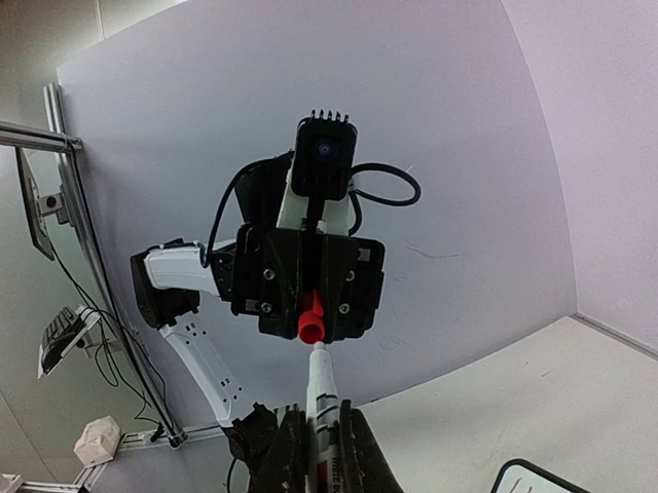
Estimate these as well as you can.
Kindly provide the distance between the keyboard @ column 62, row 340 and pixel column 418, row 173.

It comes to 79.6 centimetres.

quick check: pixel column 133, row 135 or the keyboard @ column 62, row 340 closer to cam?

Pretty sure it's the keyboard @ column 62, row 340.

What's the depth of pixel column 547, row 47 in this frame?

Estimated at 56.8 centimetres.

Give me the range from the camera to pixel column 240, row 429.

Approximately 49.6 centimetres.

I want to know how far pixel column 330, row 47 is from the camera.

Its depth is about 63.5 centimetres.

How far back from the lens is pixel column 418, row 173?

About 68.5 centimetres from the camera.

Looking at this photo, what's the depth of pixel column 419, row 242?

70.5 centimetres, roughly.

